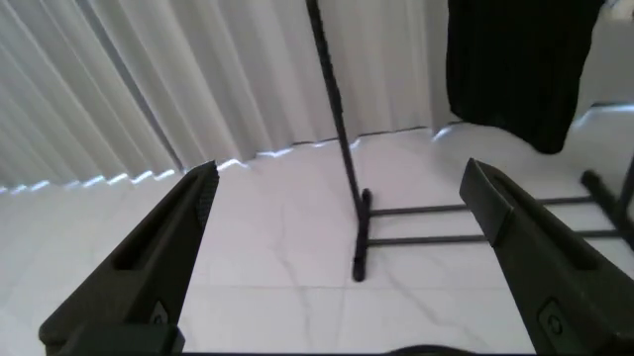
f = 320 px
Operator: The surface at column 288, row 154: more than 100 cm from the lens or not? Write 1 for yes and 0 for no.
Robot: 1
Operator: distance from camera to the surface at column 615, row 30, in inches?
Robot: 46.2 in.
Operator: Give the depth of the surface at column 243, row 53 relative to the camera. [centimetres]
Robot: 151.7 cm.
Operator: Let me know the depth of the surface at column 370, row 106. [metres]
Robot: 1.574 m.
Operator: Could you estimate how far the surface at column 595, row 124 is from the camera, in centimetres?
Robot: 126.4 cm.
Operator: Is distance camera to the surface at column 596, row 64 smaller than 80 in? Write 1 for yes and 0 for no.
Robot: 1
